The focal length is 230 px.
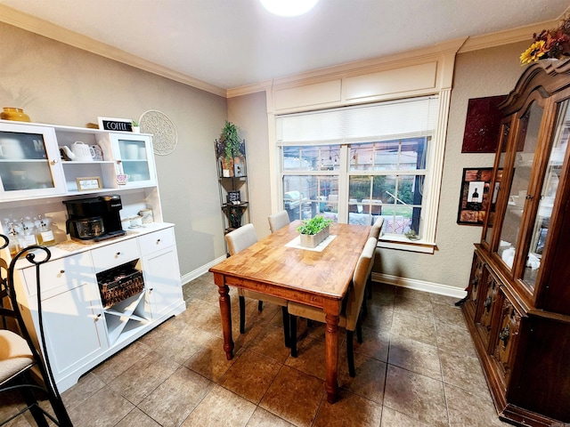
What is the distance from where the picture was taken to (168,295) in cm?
229

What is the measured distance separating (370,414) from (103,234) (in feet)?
7.54

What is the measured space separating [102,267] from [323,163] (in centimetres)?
256

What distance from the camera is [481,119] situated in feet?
7.19

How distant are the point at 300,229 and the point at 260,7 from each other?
5.45 ft

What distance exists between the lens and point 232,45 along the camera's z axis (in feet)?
6.94

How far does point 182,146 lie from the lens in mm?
2840

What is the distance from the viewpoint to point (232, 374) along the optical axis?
5.51 ft

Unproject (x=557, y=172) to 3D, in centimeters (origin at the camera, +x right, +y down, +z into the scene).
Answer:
(145, -22, 123)

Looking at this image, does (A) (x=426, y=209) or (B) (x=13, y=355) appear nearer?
(B) (x=13, y=355)

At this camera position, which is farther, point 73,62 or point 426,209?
point 426,209

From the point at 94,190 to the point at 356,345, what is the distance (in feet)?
8.24

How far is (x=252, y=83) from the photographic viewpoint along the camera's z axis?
3.08 metres

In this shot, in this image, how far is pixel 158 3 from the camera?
1.55 m

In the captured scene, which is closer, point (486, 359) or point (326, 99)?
point (486, 359)

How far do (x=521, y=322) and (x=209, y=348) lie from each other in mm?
2099

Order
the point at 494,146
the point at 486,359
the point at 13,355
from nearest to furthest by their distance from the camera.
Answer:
the point at 13,355 < the point at 486,359 < the point at 494,146

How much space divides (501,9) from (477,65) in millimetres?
518

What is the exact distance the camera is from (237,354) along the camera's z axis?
1.85 meters

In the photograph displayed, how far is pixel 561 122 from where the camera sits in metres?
1.23

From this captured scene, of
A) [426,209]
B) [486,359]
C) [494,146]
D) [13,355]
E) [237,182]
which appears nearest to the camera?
[13,355]

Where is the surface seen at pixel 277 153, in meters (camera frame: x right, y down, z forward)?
(-0.11, -0.84, 3.23)

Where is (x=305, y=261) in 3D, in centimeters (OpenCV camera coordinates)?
(15, 35, 171)
